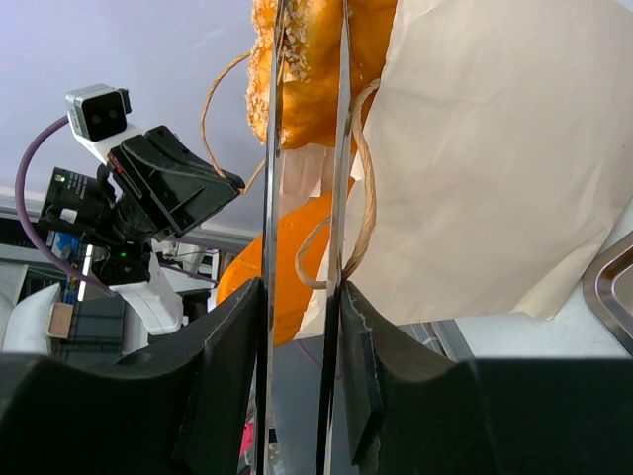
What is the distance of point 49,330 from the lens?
224.4 cm

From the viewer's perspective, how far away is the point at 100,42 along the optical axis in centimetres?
58.3

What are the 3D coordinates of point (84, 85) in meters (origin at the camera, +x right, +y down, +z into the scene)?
(-0.380, -0.258, 0.626)

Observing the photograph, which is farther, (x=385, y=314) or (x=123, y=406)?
(x=385, y=314)

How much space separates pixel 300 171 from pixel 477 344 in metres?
0.319

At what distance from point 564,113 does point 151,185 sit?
32.8cm

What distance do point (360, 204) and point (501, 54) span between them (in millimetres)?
117

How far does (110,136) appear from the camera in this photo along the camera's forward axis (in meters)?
0.370

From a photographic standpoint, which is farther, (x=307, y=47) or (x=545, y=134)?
(x=545, y=134)

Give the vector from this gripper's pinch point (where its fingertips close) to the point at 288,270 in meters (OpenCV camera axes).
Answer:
(-0.014, 0.003, 0.124)

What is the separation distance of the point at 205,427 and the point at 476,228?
246mm

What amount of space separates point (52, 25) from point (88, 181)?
33.1cm

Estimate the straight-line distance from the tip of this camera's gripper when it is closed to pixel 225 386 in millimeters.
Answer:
65

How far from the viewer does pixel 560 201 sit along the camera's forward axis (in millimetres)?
287

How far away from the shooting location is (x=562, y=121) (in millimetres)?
253

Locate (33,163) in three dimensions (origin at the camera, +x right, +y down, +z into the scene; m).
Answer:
(-0.523, -0.147, 0.706)

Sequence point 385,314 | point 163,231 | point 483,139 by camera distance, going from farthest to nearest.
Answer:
point 163,231, point 385,314, point 483,139

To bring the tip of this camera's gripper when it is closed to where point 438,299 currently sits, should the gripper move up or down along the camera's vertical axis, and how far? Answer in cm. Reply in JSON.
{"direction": "down", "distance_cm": 2.9}

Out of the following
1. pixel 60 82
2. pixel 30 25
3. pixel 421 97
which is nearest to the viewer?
pixel 421 97

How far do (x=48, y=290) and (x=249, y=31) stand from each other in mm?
2477

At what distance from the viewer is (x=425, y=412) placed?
0.046 meters

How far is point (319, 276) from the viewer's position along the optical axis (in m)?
0.252

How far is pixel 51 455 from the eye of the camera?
0.036 meters

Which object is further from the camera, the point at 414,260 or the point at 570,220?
the point at 570,220

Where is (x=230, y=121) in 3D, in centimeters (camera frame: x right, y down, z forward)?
(-16.1, -23.0, 72.7)

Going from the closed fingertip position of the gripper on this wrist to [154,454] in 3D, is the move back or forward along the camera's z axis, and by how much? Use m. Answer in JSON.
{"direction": "back", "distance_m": 0.092}

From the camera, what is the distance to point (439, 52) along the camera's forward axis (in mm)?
206
